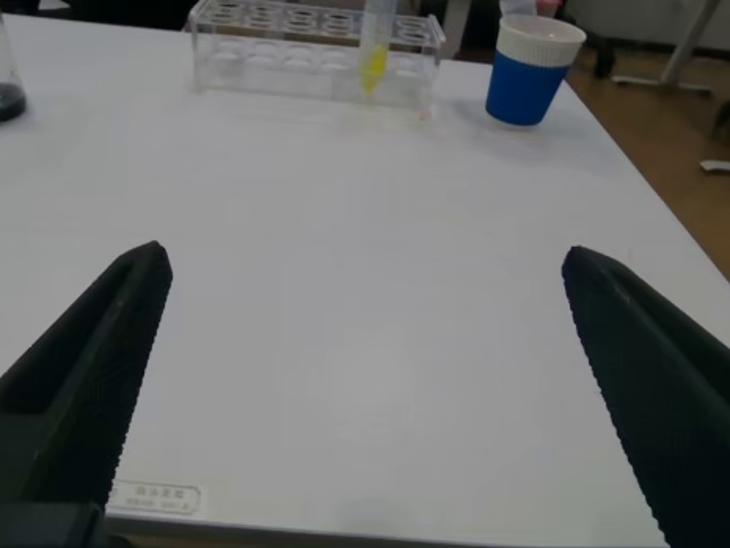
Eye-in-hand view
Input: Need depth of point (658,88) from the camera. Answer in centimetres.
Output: Point (658,88) sits about 287.4 centimetres away.
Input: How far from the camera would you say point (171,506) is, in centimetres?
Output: Point (171,506) sits about 21.0 centimetres away.
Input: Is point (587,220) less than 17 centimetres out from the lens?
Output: No
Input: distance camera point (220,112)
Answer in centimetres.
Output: About 47.9 centimetres.
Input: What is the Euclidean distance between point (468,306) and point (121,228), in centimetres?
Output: My estimate is 23.7 centimetres.
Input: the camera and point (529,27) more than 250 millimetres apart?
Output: Yes
